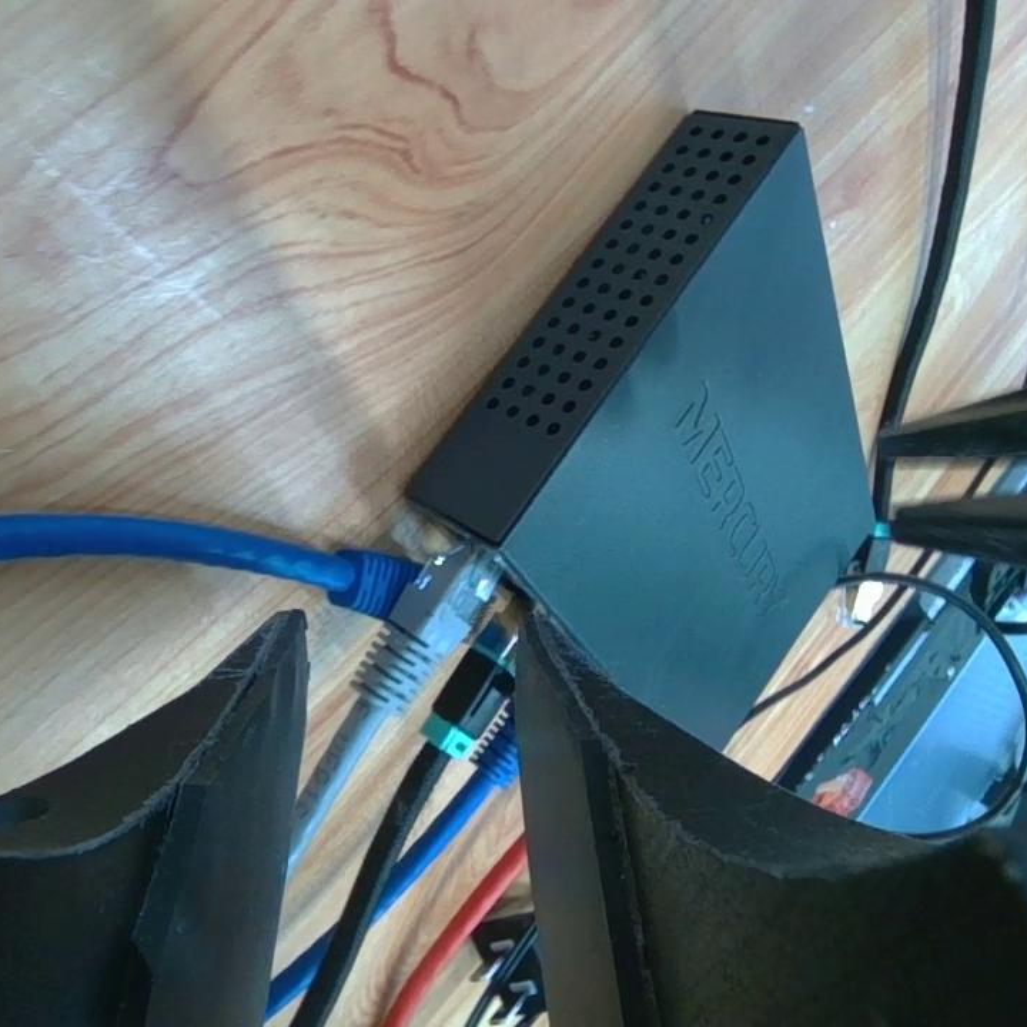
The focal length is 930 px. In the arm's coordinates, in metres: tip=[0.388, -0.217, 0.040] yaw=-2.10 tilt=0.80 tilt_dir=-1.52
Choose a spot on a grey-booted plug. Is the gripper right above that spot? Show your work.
Grey-booted plug: pixel (407, 642)
Spot straight below the gripper: (328, 585)
Offset right in the image: about 0.010 m
Offset up in the image: about -0.011 m
Image right, in the arm's axes = (cos(yaw), sin(yaw)) = (cos(-2.10), sin(-2.10)) = (-0.505, -0.863)
Image up, in the arm's axes = (-sin(yaw), cos(yaw)) = (0.863, -0.505)
Move = offset right * image right + offset up * image up = 0.010 * (-0.505, -0.863) + (-0.011) * (0.863, -0.505) = (-0.015, -0.003) m
Goal = tip + move = (0.388, -0.217) + (-0.015, -0.003) = (0.373, -0.220) m
Distance to move = sqrt((-0.015)^2 + (-0.003)^2) = 0.015 m
Lined up (within 0.02 m)? 0.015 < 0.02, so yes
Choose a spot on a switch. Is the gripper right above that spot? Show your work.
Switch: pixel (689, 450)
Spot straight below the gripper: (328, 585)
Offset right in the image: about 0.078 m
Offset up in the image: about 0.012 m
Image right, in the arm's axes = (cos(yaw), sin(yaw)) = (cos(-2.10), sin(-2.10)) = (-0.505, -0.863)
Image up, in the arm's axes = (-sin(yaw), cos(yaw)) = (0.863, -0.505)
Move = offset right * image right + offset up * image up = 0.078 * (-0.505, -0.863) + 0.012 * (0.863, -0.505) = (-0.029, -0.073) m
Goal = tip + move = (0.388, -0.217) + (-0.029, -0.073) = (0.359, -0.290) m
Distance to move = sqrt((-0.029)^2 + (-0.073)^2) = 0.079 m
Lined up (within 0.02 m)? 0.079 >= 0.02, so no
